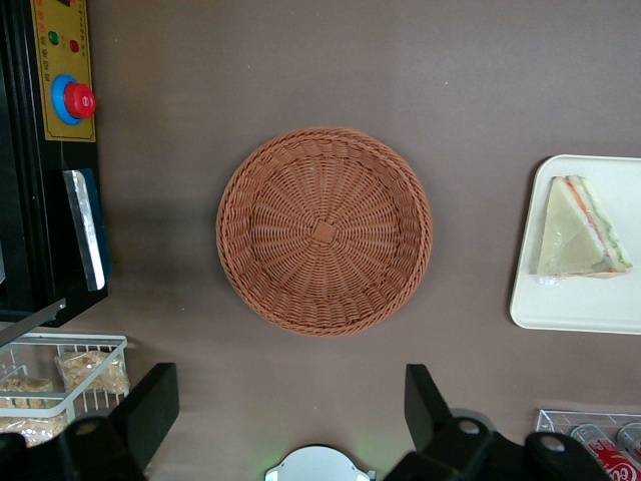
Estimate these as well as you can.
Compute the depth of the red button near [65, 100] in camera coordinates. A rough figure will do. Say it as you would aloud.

forty-six centimetres

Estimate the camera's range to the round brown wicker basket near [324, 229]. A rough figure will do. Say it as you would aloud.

fifty-seven centimetres

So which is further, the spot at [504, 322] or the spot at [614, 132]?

the spot at [504, 322]

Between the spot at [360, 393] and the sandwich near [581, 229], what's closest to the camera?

the sandwich near [581, 229]

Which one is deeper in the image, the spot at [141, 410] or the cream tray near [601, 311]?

the cream tray near [601, 311]

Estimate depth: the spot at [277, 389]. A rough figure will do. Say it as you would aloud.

sixty-six centimetres

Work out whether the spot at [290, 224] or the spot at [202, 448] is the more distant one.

the spot at [202, 448]

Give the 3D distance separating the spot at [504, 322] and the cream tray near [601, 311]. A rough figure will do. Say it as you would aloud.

fifteen centimetres

